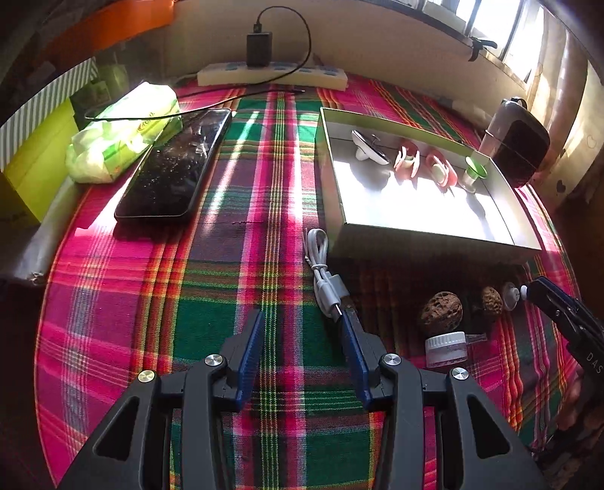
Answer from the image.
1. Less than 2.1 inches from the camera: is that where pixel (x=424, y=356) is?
Nope.
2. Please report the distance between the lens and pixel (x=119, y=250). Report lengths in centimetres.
Somewhere near 13.7 centimetres.
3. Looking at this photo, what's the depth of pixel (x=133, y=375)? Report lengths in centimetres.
Estimated at 10.0 centimetres.
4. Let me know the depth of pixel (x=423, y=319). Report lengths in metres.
Close to 0.124 metres.
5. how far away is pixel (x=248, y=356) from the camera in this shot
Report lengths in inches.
I'd say 3.3 inches.
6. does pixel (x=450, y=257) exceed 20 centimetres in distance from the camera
Nope.
